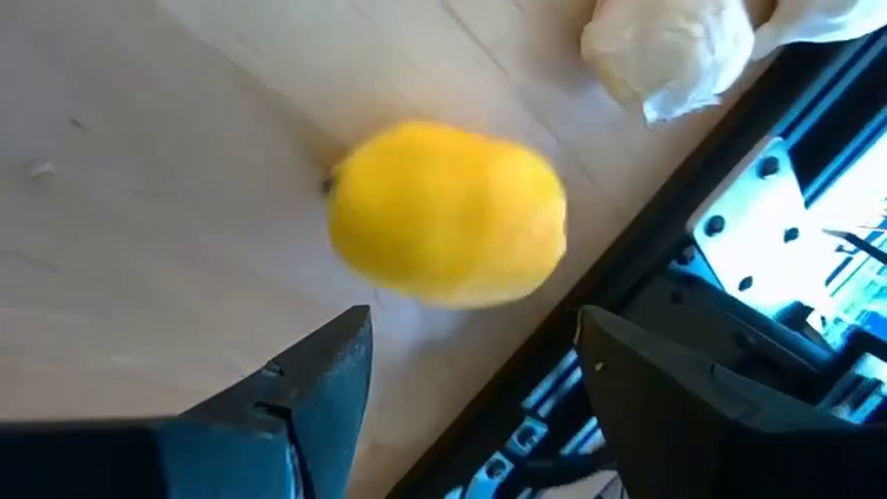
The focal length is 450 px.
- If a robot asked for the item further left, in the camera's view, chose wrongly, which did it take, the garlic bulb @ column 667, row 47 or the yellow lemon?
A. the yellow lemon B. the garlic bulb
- B.
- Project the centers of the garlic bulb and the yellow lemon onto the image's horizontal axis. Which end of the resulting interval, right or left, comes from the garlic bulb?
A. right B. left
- A.
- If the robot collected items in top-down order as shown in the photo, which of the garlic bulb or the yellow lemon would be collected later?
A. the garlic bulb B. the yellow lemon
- B.
